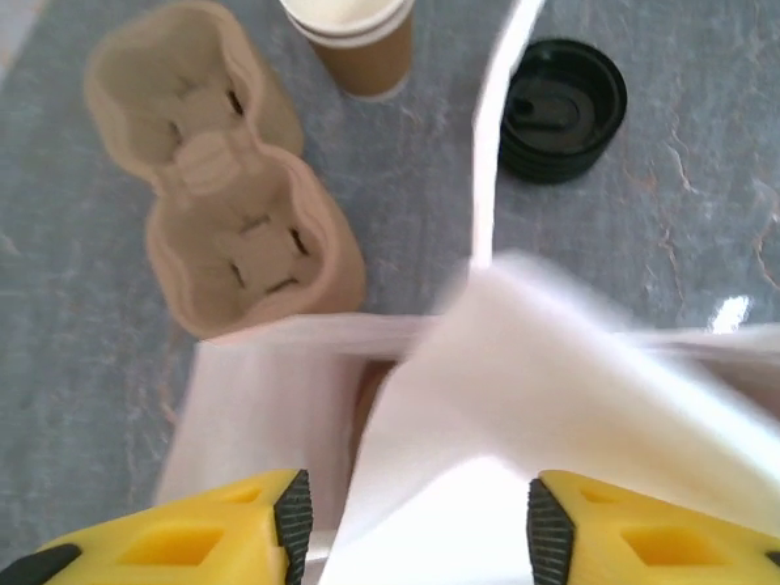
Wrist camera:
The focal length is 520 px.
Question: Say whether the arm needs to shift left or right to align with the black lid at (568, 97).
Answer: Right.

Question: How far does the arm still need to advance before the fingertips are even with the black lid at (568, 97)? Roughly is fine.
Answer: 12 inches.

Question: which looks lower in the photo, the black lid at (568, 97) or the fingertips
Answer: The fingertips.

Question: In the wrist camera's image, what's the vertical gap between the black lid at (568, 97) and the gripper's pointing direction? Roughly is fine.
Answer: 2 inches up.

